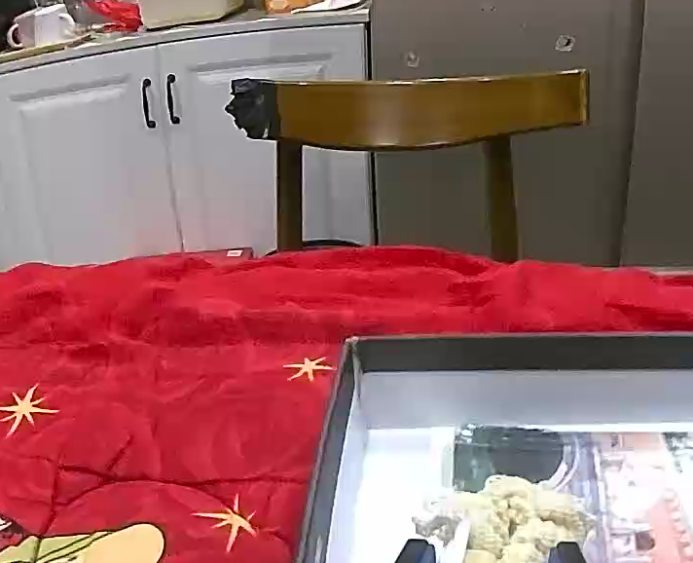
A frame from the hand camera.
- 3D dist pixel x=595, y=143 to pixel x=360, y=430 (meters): 1.103
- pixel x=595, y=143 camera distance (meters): 1.223
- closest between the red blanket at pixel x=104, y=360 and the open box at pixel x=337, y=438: open box
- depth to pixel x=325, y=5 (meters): 1.558
